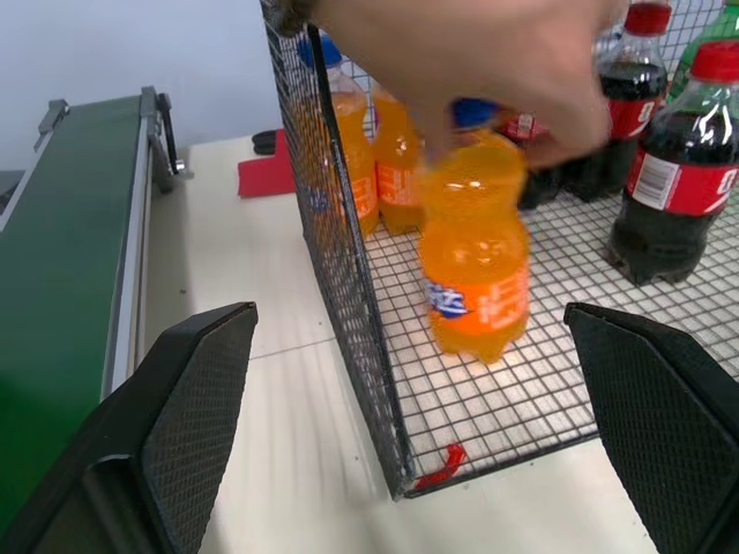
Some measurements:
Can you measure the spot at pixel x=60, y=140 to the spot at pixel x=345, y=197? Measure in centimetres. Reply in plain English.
Measured point to point, the spot at pixel x=60, y=140 and the spot at pixel x=345, y=197 are 43.4 cm apart.
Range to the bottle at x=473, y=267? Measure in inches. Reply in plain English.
In camera coordinates, the bottle at x=473, y=267 has a depth of 9.3 in.
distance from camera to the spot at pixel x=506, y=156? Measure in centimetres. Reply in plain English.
Seen from the camera, the spot at pixel x=506, y=156 lies at a depth of 21.5 cm.
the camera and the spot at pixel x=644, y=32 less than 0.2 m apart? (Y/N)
N
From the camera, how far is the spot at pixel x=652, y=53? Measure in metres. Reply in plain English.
From the viewpoint of this photo, the spot at pixel x=652, y=53 is 0.345 m away.
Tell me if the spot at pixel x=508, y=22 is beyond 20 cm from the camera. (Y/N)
N
